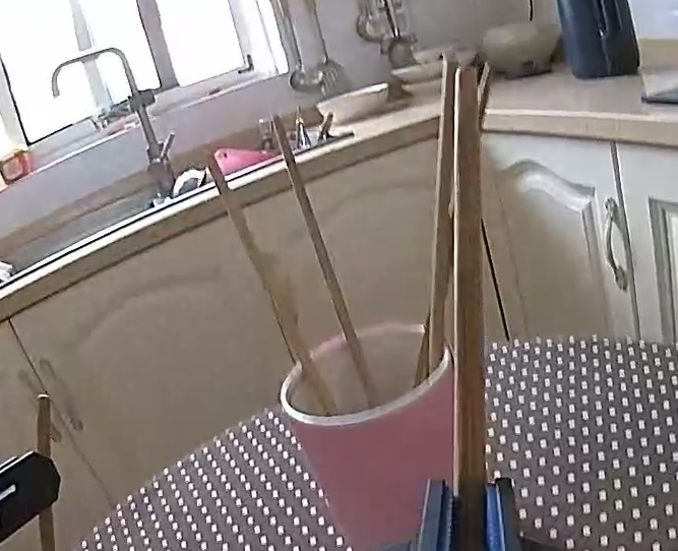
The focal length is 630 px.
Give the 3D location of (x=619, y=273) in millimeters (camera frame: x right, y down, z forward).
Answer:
(413, -8, 865)

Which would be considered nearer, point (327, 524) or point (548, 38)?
point (327, 524)

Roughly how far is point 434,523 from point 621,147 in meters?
0.783

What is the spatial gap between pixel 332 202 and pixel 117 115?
0.727 m

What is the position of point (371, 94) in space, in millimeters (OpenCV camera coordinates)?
(63, -415, 1395)

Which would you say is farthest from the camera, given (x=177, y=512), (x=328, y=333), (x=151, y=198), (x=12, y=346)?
(x=151, y=198)

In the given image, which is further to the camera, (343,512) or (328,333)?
(328,333)

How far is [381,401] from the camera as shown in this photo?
12.25 inches

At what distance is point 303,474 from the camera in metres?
0.410

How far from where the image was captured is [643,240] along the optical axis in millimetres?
789

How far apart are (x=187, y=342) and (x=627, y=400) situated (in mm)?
826

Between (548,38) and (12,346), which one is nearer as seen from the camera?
(12,346)

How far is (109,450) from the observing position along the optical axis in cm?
103.7

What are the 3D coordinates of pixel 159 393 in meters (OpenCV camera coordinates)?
(-0.320, 0.197, 1.055)

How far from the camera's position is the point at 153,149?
1.380 meters

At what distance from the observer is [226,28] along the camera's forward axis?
5.258ft

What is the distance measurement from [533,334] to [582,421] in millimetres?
872

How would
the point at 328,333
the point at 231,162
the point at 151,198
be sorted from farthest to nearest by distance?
the point at 151,198
the point at 231,162
the point at 328,333

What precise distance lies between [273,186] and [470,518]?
0.968m

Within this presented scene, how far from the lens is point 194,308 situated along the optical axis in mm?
1049

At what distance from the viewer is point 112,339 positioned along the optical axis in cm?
100.6

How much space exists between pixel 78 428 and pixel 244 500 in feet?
2.405

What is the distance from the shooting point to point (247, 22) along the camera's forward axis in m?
1.598
